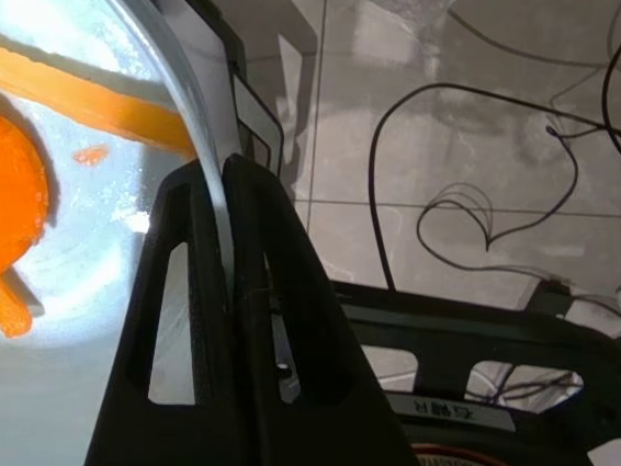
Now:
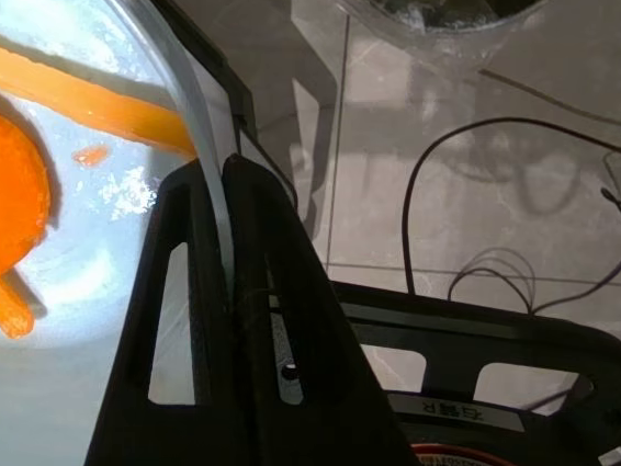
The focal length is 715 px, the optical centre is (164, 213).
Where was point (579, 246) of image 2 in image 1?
[530, 179]
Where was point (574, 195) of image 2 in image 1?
[525, 134]
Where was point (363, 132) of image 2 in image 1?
[340, 80]
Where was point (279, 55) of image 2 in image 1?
[266, 11]
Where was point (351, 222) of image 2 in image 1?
[331, 161]
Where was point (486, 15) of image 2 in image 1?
out of view
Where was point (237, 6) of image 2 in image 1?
out of view
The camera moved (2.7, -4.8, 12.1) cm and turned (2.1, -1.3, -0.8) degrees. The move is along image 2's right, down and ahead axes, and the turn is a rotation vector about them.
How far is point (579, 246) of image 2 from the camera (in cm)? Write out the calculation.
Match in image 1: (530, 179)
Lens distortion: small
Corrected for the turn = (530, 179) rotated by (-2.1, 1.3, 0.8) degrees = (551, 210)
Shift in y = 210 - 246 = -36 px
Pixels from centre = 210 - 213 = -3 px
Depth = (focal length · move down - pixels from centre · move ahead) / shift = (715 · (-4.8) - (-3) · 12.1) / (-36) = (-3432 - (-36.3)) / (-36) = -3395.7 / (-36) = 94.3 cm
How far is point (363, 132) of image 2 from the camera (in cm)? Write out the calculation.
Match in image 1: (340, 80)
Lens distortion: small
Corrected for the turn = (340, 80) rotated by (-2.1, 1.3, 0.8) degrees = (358, 109)
Shift in y = 109 - 132 = -23 px
Pixels from centre = 109 - 213 = -104 px
Depth = (focal length · move down - pixels from centre · move ahead) / shift = (715 · (-4.8) - (-104) · 12.1) / (-23) = (-3432 - (-1258.4)) / (-23) = -2173.6 / (-23) = 94.5 cm
